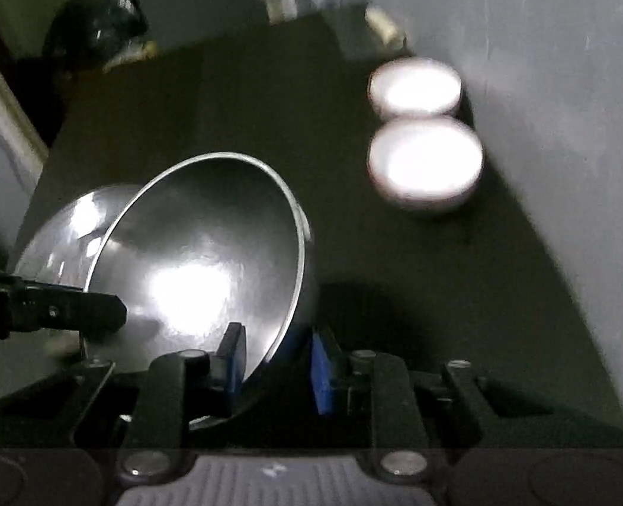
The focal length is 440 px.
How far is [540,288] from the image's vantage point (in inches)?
10.57

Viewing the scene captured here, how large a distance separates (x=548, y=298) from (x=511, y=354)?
0.160 feet

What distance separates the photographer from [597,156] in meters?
0.193

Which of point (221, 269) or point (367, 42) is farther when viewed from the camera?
point (367, 42)

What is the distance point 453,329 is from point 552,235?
0.321ft

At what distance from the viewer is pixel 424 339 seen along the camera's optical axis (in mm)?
265

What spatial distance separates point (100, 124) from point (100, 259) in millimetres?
400

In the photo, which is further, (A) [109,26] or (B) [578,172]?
(A) [109,26]

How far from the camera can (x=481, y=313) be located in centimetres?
26.8

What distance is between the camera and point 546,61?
214mm

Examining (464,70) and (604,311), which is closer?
(604,311)

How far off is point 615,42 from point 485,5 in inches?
5.70

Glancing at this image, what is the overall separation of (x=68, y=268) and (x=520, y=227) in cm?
36.8

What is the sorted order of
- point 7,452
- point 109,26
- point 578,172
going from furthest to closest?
1. point 109,26
2. point 578,172
3. point 7,452

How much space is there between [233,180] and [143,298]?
0.071 meters

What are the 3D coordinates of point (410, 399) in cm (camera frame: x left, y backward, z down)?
(-1.8, -7.6, 2.7)

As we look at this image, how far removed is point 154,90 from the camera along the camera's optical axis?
0.538 meters

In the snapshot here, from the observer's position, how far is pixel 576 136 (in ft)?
0.684

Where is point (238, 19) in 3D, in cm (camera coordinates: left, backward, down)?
(20.0, -113.1, -66.9)

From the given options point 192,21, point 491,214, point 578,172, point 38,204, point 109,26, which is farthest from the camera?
point 109,26

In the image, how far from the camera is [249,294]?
7.35 inches

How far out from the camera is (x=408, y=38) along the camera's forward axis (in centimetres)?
47.5

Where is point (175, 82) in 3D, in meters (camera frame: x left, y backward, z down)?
(0.179, -0.537, -0.226)
